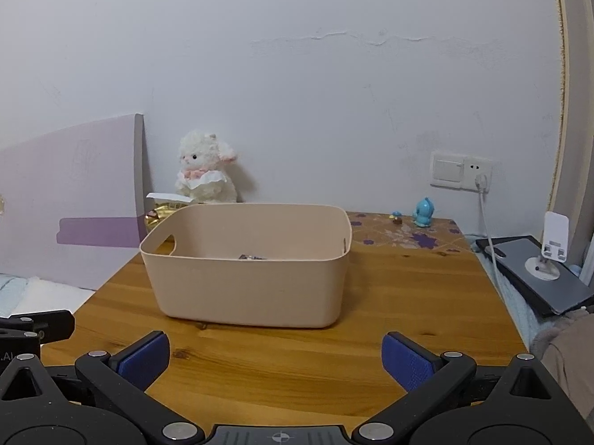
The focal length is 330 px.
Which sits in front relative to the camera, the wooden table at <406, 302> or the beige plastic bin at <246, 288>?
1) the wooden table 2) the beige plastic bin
2

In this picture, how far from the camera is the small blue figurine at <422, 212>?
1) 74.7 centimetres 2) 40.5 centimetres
1

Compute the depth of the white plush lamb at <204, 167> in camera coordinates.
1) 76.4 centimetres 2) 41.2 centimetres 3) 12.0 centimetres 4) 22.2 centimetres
1

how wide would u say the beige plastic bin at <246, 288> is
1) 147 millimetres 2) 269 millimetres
2

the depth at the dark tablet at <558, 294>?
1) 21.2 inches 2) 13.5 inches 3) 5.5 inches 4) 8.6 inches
1

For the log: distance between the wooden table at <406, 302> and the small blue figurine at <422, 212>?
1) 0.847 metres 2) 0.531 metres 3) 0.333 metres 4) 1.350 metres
3

